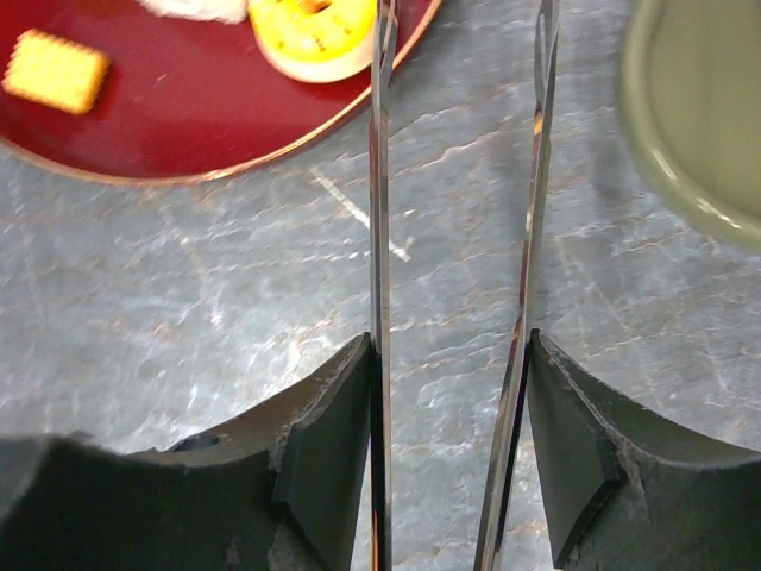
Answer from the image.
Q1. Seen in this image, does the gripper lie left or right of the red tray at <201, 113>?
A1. Right.

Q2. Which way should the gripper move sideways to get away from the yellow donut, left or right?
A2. Right.

